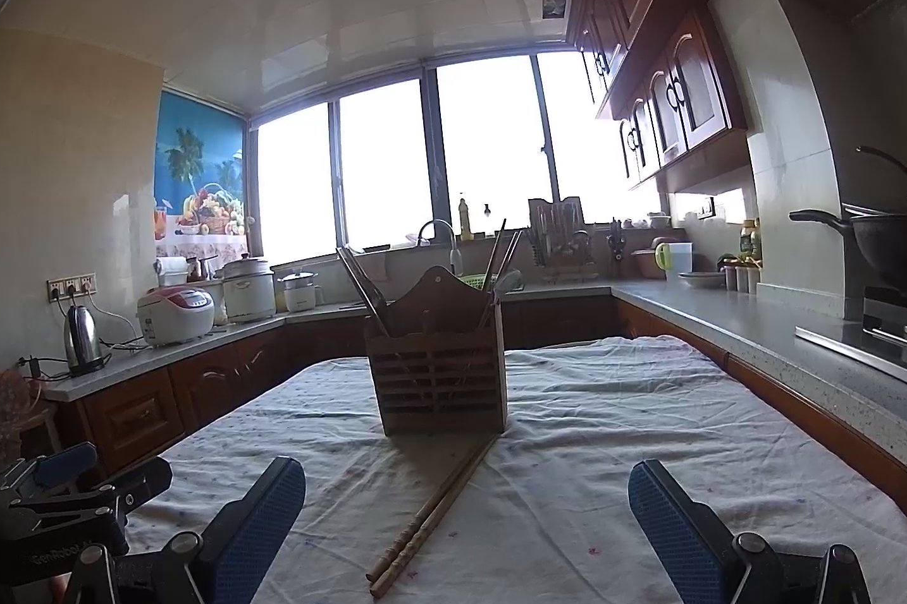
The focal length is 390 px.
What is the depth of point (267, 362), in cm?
151.5
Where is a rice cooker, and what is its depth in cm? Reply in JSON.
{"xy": [169, 314], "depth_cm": 110.8}
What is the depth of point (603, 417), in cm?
41.2
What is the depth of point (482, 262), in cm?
196.8
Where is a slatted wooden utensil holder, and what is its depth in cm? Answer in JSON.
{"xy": [436, 382], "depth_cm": 41.9}
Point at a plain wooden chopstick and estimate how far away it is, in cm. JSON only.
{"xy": [391, 573], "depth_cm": 21.0}
